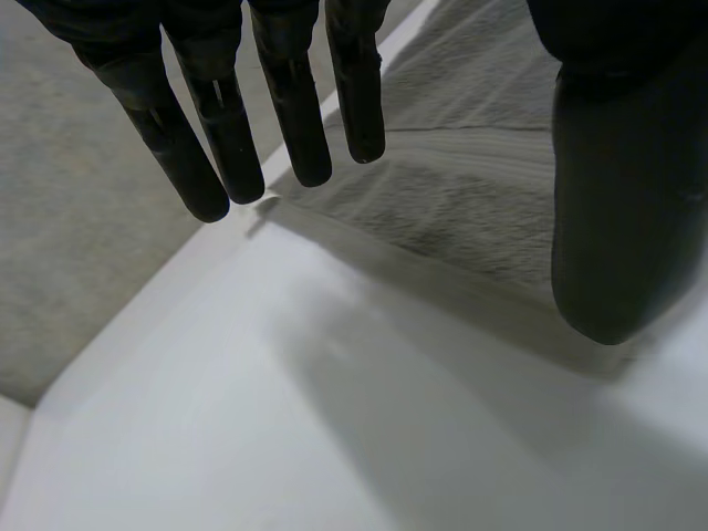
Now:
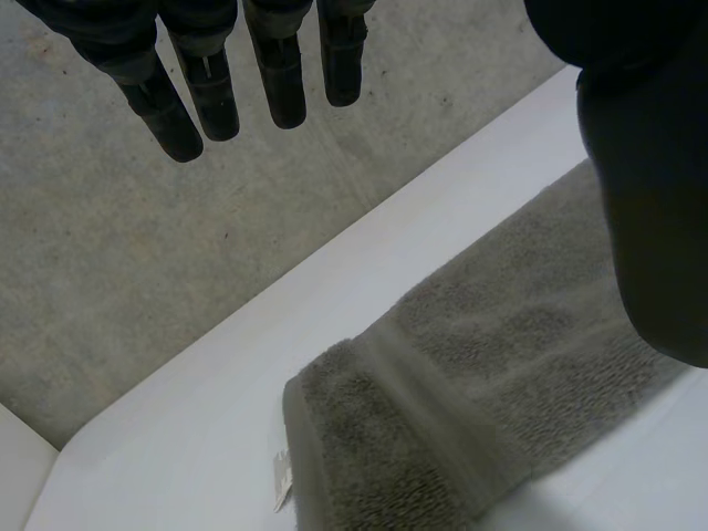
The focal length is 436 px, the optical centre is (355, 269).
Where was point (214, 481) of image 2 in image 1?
[220, 393]
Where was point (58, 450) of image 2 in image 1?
[31, 408]
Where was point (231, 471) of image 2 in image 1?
[240, 376]
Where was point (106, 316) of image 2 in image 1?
[50, 250]
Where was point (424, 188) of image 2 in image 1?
[402, 41]
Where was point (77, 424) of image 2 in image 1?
[48, 378]
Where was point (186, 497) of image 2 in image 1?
[188, 418]
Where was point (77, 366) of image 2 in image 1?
[30, 313]
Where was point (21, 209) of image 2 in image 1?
out of view
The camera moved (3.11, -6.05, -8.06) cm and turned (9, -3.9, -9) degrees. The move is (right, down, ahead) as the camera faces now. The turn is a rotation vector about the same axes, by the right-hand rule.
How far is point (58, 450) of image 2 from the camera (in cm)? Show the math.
In image 1: (31, 408)
Lens distortion: small
Corrected for the turn = (31, 408) rotated by (-9, 3.9, 9) degrees = (36, 427)
Disparity in y = 427 - 450 = -23 px
Pixels from centre = 427 - 269 = 158 px
Depth = (focal length × move down - pixels from centre × move ahead) / disparity = (436 × (-6.05) - 158 × (-8.06)) / (-23) = (-2637.8 - (-1273.48)) / (-23) = -1364.32 / (-23) = 59.3 cm
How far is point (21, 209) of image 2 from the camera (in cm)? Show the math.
In image 1: out of view, so can't triangulate
Depth by eye ≈ 53.5 cm
